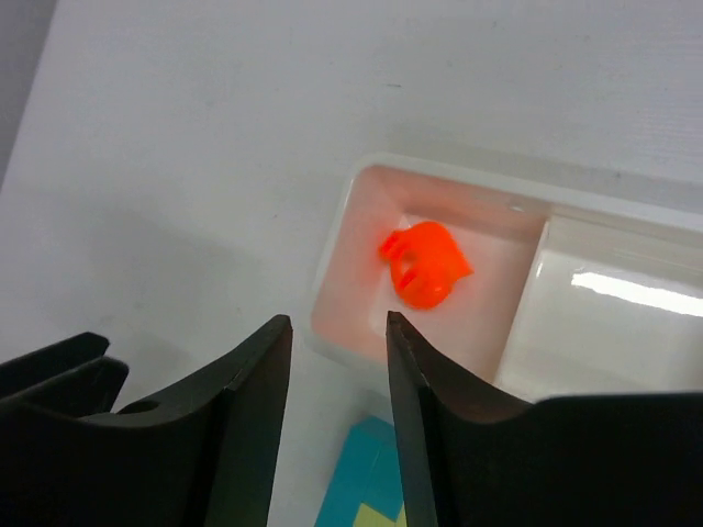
What's the difference between how far pixel (32, 63) is and how far pixel (192, 342) is from the camera? A rough figure will do. Write numbers in words.

Thirteen centimetres

What's the difference between how far pixel (397, 344) is and how far pixel (221, 434) is from the camera? A rough figure will do. Write numbers in words.

Four centimetres

What's the difference between how far pixel (215, 183) is and how far the orange lego @ (427, 265) is from the camera? A rough figure will do. Write numbers in words.

Nine centimetres

What's the difference between how far pixel (125, 66) is and how far pixel (343, 333) is from the camera? A rough figure will do. Write numbers in words.

Sixteen centimetres

What distance separates the tray @ (332, 265) from the camera? A rough figure will do. Write numbers in words.

Twenty-one centimetres

How far is the tray @ (332, 265) to pixel (125, 66)? A rough figure will do. Write numbers in words.

Thirty-one centimetres

